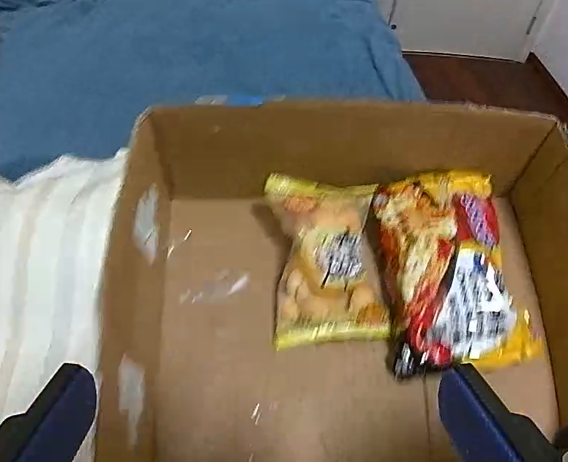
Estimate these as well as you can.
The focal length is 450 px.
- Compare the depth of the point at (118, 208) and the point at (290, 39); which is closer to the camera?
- the point at (118, 208)
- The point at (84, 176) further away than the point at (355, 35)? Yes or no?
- no
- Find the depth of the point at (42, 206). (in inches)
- 13.8 inches
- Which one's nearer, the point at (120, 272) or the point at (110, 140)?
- the point at (120, 272)
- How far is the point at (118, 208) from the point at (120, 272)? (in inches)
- 1.5 inches
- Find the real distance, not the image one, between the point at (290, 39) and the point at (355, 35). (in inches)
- 6.7 inches
